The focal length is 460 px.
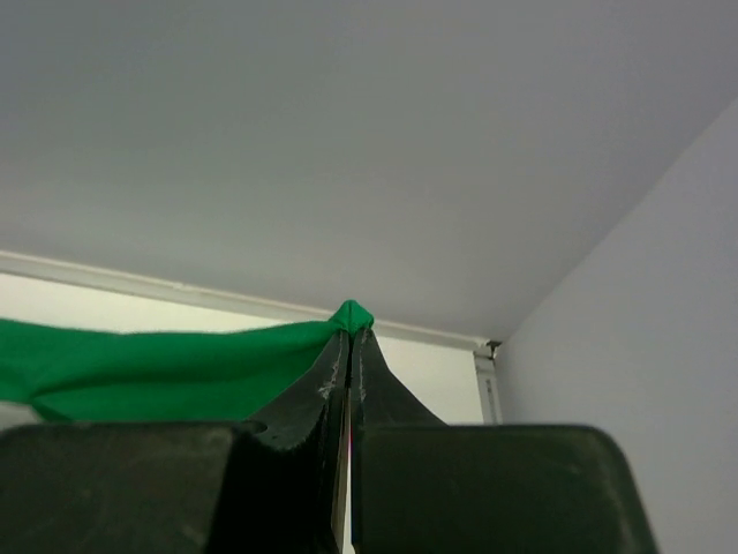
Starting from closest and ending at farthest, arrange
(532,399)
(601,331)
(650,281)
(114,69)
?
(114,69)
(650,281)
(601,331)
(532,399)

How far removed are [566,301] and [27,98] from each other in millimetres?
710

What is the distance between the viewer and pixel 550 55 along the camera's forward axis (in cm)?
42.8

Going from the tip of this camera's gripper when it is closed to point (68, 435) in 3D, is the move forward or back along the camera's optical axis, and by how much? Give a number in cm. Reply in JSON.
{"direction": "back", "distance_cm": 11.5}

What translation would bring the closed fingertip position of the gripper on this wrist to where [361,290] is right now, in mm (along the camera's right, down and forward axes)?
(-10, -4, 566)

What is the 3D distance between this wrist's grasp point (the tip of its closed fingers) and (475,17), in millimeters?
372

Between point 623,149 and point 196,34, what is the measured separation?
460mm

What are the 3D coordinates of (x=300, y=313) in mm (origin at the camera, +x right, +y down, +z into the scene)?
(-115, 53, 741)

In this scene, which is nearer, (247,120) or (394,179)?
(247,120)

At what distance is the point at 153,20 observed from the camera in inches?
16.27

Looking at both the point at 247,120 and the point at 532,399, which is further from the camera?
the point at 532,399

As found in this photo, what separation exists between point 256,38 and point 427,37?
15.9 cm

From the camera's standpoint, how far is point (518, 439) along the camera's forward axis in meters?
0.03

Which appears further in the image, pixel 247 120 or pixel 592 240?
pixel 592 240

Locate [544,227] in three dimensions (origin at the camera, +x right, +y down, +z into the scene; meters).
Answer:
(0.230, -0.069, 0.602)

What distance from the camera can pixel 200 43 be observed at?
1.406 feet

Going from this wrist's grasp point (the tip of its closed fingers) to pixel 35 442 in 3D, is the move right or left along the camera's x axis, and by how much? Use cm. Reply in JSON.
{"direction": "left", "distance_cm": 2.0}

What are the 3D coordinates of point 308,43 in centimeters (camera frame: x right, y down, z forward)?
(-5.9, -22.3, 42.5)

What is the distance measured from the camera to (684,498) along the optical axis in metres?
0.43

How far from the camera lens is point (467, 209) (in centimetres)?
58.2

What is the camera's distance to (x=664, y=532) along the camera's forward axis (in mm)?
447

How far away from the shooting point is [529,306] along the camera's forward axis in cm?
73.8

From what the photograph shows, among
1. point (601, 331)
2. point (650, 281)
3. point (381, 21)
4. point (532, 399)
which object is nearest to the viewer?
point (381, 21)

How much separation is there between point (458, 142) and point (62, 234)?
1.805ft

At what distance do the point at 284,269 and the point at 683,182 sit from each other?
0.51m

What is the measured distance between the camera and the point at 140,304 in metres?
0.67

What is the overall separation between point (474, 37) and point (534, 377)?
0.50 metres
